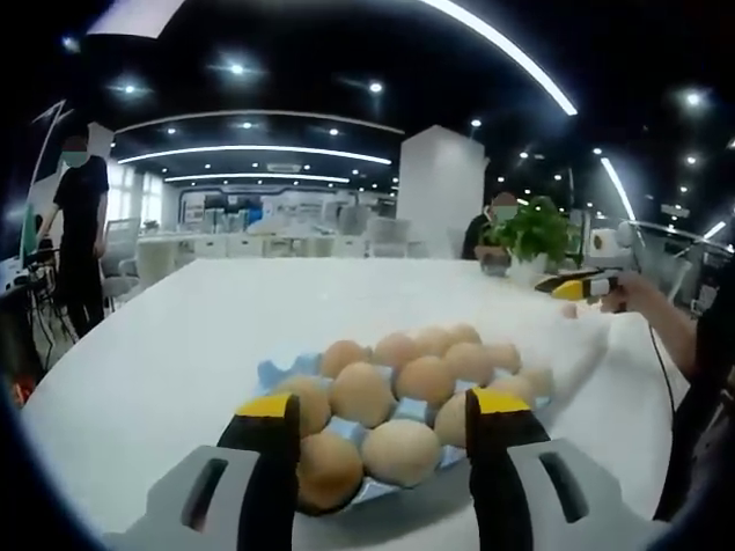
1. Estimate, in the real 3D scene, the distance from the point at <372, 160> to the point at <517, 413>. Tell me briefly.
Straight-line distance, the point at <372, 160> to the point at <517, 413>: 5.38 metres.
2. Depth reading at the point at <372, 160>? Tell me briefly.
The point at <372, 160> appears at a camera distance of 4.84 metres.
3. The point at <379, 205> — depth? Tell me briefly.
The distance from the camera to the point at <379, 205> is 5.14 metres.
4. what depth is the point at <168, 318> at
Tell me briefly.
The estimated depth of the point at <168, 318> from the camera is 0.30 metres.
5. camera to the point at <517, 413> distance pls
Tell me briefly.
The estimated depth of the point at <517, 413> from the camera is 0.07 metres.
